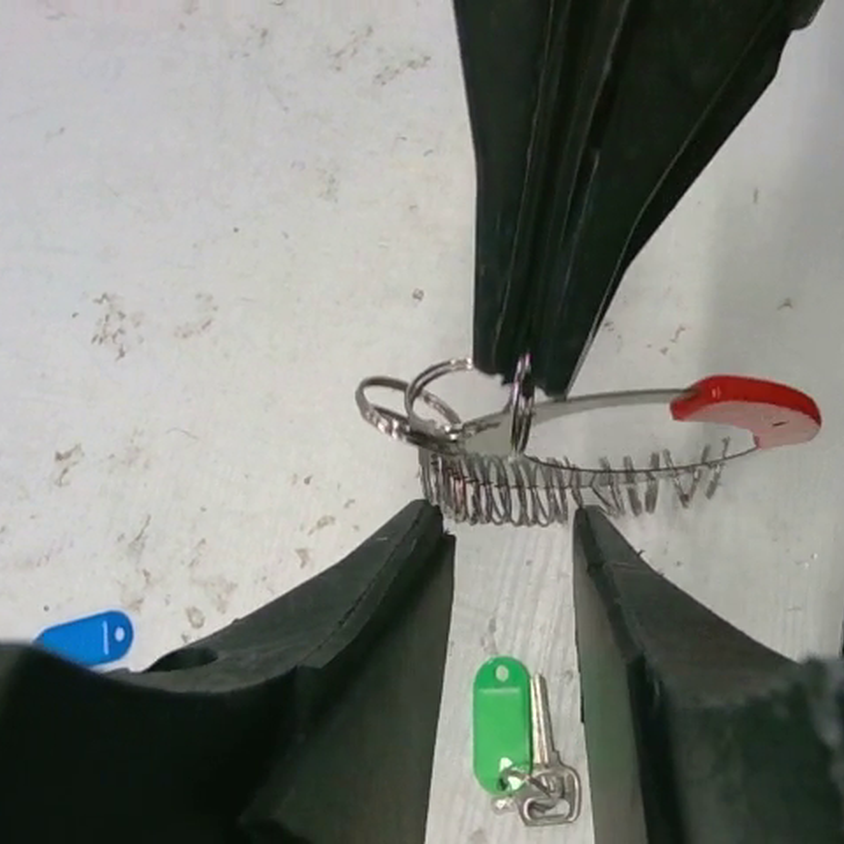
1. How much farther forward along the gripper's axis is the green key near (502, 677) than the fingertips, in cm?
3.0 cm
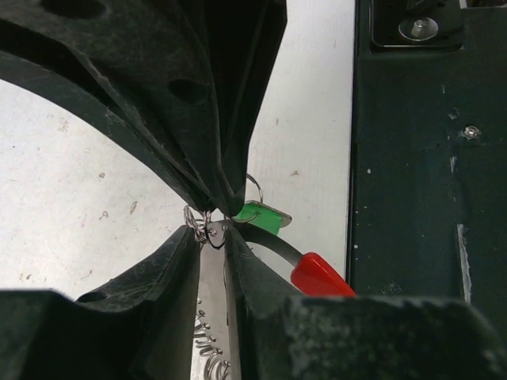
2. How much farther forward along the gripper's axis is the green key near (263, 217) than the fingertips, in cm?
0.7 cm
